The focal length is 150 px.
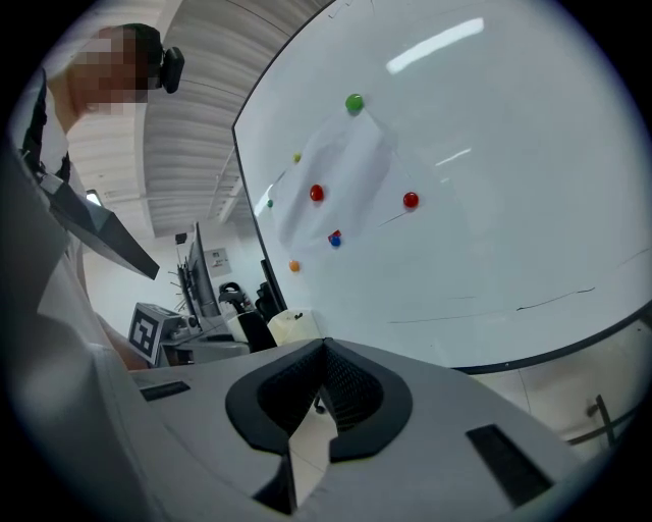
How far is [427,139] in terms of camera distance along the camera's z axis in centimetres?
16.2

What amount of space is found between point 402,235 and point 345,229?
0.343 feet

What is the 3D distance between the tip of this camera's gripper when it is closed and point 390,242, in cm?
19.2

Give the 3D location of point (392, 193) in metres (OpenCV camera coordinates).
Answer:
(0.103, -0.104, 0.216)

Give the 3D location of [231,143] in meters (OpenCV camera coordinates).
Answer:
(-1.360, -1.690, 1.691)

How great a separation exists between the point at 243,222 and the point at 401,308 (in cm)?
430.5

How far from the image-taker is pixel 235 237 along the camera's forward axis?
3.491 metres

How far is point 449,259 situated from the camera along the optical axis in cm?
18.7

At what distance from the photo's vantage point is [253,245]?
378.7 centimetres

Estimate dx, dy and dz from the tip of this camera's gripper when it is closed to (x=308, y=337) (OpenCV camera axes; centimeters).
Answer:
(-4.0, 15.1, 27.0)

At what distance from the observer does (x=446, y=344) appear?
206 millimetres

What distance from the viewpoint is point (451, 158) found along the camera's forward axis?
151mm

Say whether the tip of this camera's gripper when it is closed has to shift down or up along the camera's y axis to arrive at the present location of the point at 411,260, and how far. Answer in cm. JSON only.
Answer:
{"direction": "up", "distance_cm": 5.3}

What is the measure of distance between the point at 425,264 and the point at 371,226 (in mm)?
106

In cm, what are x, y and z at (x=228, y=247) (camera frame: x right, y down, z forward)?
(-232.5, -31.0, 330.7)

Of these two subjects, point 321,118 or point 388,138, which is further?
point 321,118

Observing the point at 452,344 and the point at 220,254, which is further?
the point at 220,254

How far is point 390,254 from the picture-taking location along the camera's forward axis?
243 millimetres

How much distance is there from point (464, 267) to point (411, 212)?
0.368 feet

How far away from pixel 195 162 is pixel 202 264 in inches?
73.91

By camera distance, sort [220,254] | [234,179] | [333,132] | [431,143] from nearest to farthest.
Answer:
[431,143] < [333,132] < [234,179] < [220,254]

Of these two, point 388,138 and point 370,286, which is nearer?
point 388,138

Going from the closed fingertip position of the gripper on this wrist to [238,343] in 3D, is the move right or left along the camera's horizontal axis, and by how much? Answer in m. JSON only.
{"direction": "left", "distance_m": 0.107}

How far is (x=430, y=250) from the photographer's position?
202mm

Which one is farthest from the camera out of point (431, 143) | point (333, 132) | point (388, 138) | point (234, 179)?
point (234, 179)

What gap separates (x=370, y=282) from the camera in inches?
10.98

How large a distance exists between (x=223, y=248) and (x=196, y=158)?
6.855 ft
